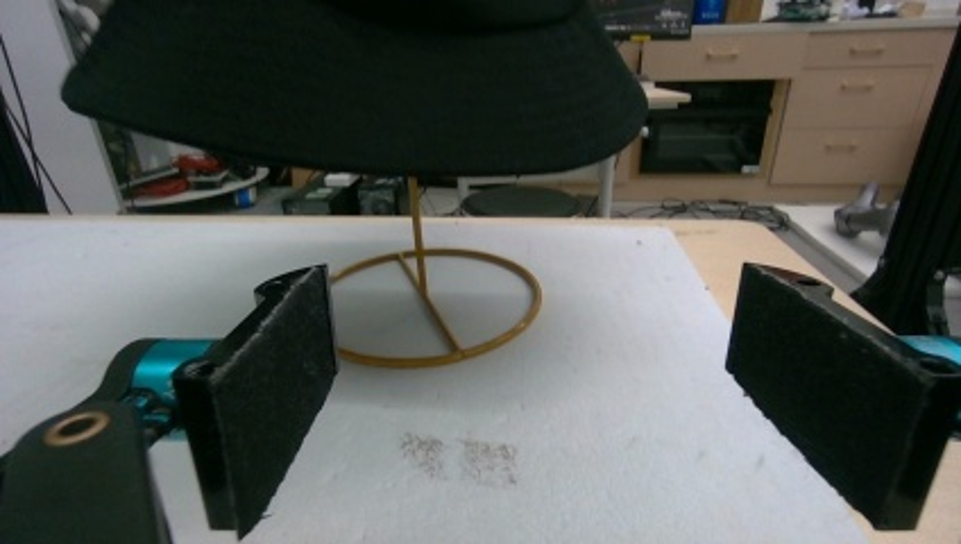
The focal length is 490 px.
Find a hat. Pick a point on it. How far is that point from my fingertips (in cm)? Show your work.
Where the fingertips would meet: at (518, 300), depth ≈ 11.2 cm
Hat: at (422, 87), depth ≈ 17.9 cm
Forward = object depth − fingertip depth = 17.9 − 11.2 = 6.7 cm
Right of the fingertips ≈ -3.0 cm
Down from the fingertips ≈ -7.3 cm
Distance = √(forward² + right² + down²) = √(6.7² + (-3.0)² + (-7.3)²) = 10.4 cm
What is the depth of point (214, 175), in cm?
279.8
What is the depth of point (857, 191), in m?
2.438
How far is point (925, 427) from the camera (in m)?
0.062
